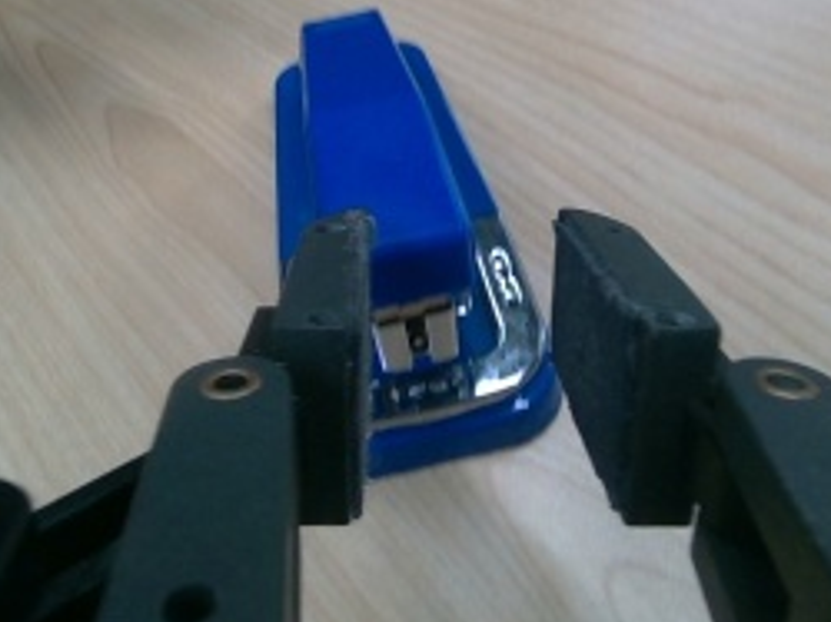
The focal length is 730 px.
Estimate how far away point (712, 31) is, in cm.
23.5
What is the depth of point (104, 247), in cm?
20.2
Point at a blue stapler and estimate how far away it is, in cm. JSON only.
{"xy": [370, 148], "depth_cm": 12.9}
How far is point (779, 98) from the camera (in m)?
0.21
